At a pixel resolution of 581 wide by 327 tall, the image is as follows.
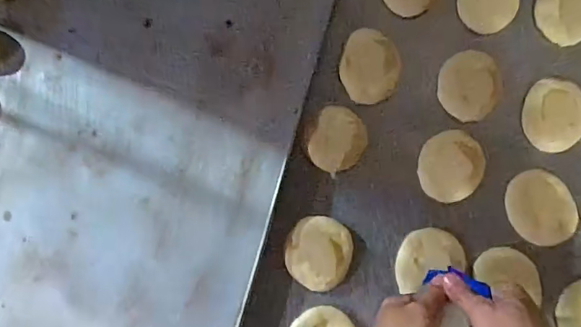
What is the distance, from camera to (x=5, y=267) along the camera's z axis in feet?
1.79

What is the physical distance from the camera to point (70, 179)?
55.0 cm

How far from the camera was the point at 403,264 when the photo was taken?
1.680 feet

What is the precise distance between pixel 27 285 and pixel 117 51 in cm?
28.8

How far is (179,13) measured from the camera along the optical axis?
57.8 centimetres

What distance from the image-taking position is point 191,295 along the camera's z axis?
0.53 m

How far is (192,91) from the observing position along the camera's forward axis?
561 mm

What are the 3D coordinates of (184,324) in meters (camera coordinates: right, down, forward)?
(-0.114, 0.174, 0.522)

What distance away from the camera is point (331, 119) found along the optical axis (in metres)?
0.53

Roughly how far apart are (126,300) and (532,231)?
443 mm

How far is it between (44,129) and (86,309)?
0.696ft

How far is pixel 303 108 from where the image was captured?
53.6 centimetres

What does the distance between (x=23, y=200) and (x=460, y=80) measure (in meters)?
0.51

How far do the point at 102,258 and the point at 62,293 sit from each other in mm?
59

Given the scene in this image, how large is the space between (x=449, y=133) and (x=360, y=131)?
0.328 feet

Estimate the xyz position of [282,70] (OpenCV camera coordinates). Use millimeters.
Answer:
(-9, -105, 548)

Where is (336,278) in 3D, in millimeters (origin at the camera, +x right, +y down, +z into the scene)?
(48, 122, 512)

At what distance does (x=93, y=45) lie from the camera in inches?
22.86
